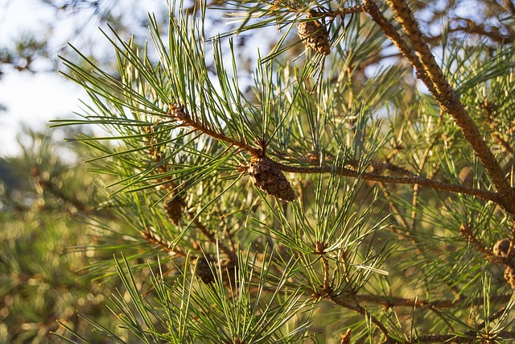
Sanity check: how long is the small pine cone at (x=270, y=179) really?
0.042m
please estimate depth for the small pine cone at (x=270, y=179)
0.571m
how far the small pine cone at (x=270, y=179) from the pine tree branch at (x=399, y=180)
0.109m
